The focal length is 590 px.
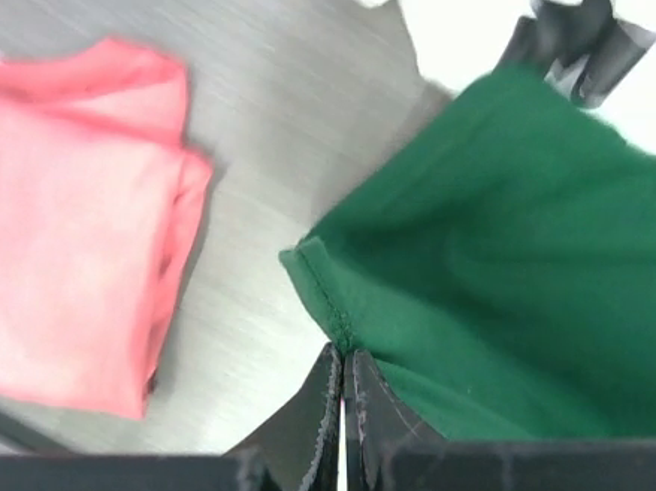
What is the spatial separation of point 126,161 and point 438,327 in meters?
0.21

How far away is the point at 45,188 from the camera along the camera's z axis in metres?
0.35

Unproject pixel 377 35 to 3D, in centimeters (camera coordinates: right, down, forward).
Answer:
(2.9, -12.3, 35.1)

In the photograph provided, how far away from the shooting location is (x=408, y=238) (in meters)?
0.35

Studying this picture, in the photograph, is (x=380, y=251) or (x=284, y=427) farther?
(x=380, y=251)

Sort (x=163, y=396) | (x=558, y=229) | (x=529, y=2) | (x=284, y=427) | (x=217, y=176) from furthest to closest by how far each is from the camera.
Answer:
(x=163, y=396), (x=217, y=176), (x=558, y=229), (x=529, y=2), (x=284, y=427)

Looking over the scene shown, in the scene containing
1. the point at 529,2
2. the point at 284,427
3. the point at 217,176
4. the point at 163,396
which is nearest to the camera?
the point at 284,427

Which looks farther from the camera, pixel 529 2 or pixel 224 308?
pixel 224 308

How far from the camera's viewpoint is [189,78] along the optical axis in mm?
365

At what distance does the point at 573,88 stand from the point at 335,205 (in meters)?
0.15

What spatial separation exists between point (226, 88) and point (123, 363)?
0.18 m

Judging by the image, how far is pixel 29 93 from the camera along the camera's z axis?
36.6 centimetres

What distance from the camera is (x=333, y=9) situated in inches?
13.82

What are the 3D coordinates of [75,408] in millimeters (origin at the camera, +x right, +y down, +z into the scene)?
(-161, 104, 375)

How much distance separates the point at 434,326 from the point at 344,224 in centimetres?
8.2

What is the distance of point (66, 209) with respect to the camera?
0.35m

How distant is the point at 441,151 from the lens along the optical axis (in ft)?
1.10

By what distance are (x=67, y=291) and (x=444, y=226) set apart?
0.749 feet

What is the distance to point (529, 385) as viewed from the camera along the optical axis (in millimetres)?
349

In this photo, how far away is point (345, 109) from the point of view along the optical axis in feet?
1.18

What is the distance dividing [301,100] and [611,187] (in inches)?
7.49

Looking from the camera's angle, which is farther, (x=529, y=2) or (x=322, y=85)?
(x=322, y=85)

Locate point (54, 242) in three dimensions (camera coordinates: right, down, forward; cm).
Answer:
(-16.0, -0.1, 35.3)
